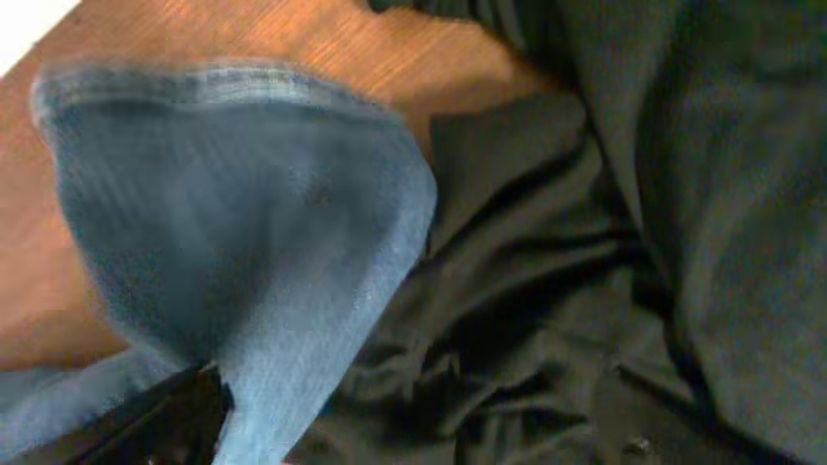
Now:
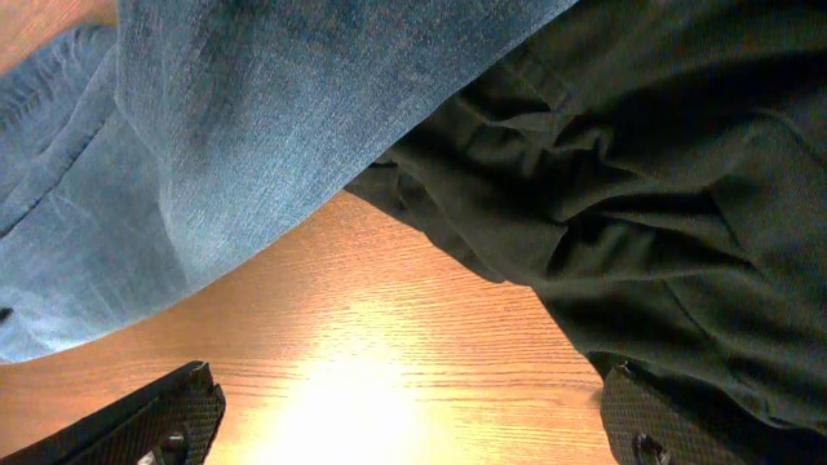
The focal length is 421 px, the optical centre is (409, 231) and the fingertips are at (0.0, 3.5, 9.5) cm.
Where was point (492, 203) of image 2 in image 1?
[391, 437]
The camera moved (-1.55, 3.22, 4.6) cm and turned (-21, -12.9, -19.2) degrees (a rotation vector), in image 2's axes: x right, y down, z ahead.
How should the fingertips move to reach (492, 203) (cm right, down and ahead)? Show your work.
Same point in image 1: (391, 437)
Lens distortion: small
Without the rotation = (391, 437) rotated by (21, 12.9, 19.2) degrees = (447, 270)
Disparity in y = 270 - 203 = 67 px
Pixels from centre = 270 - 231 = 39 px
Depth = (focal length * move down - pixels from centre * move ahead) / disparity = (421 * 3.22 - 39 * 4.6) / 67 = (1355.62 - 179.4) / 67 = 1176.22 / 67 = 17.6 cm
Right of the camera = (x - centre x) * depth / focal length = (492 - 409) * 17.6 / 421 = 3.5 cm
Down from the camera = (y - centre y) * depth / focal length = (203 - 231) * 17.6 / 421 = -1.2 cm
Offset = (right, down, depth) - fingertips = (3.5, -1.2, 17.6) - (0.0, 3.5, 9.5) = (3.5, -4.7, 8.1) cm
Between the fingers? no
